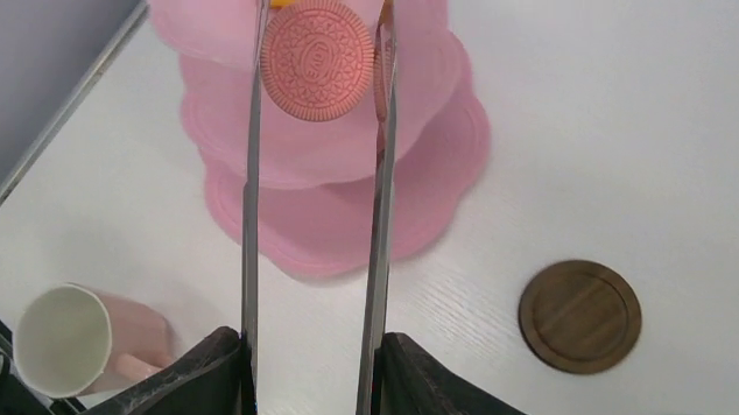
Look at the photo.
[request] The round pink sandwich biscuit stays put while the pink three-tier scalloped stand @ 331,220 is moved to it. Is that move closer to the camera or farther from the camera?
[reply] Closer.
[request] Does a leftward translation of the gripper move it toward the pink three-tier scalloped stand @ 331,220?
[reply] No.
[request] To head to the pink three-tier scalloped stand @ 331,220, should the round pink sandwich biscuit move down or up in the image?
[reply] Down.
